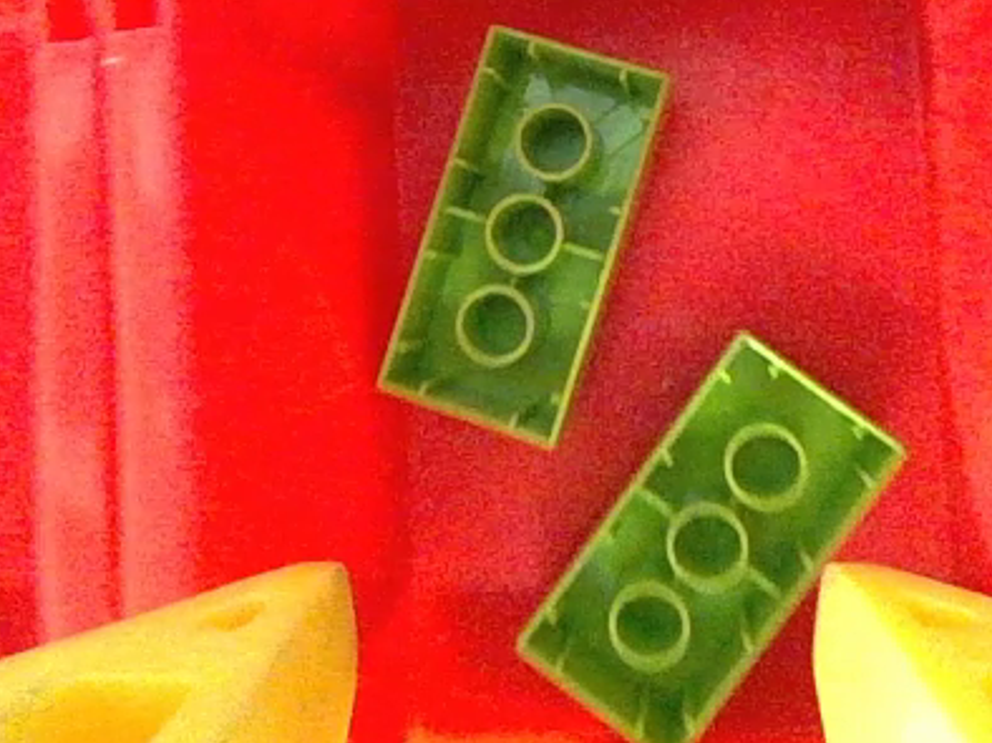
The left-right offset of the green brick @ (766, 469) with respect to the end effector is 0.030 m to the right.
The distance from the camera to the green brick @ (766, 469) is 0.161 m.
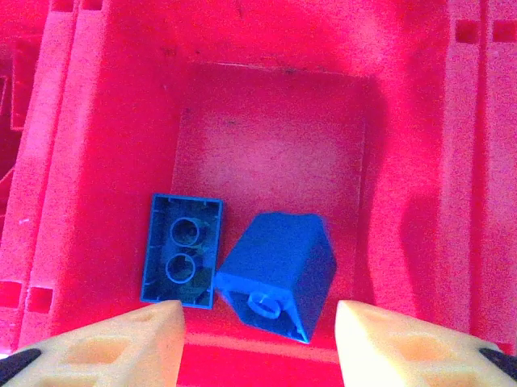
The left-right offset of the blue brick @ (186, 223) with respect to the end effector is 0.034 m to the left.
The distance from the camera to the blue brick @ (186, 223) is 0.148 m.
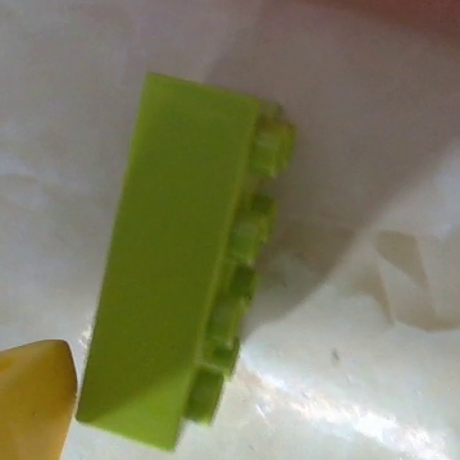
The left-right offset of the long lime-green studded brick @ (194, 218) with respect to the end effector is 0.013 m to the left.
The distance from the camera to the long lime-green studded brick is 0.082 m.
